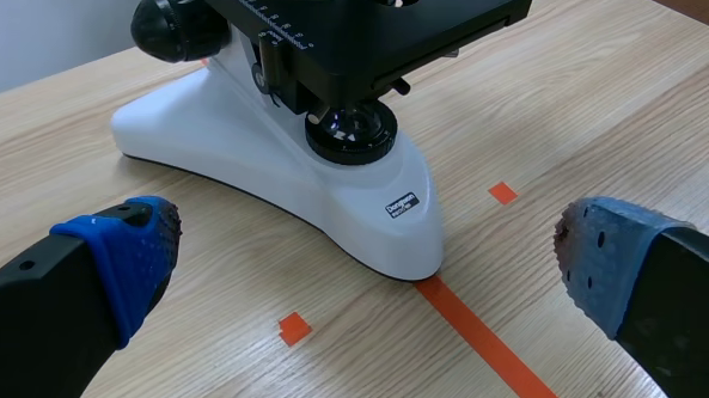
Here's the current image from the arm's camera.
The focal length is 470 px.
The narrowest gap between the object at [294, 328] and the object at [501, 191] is 8 inches.
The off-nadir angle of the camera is 41°.
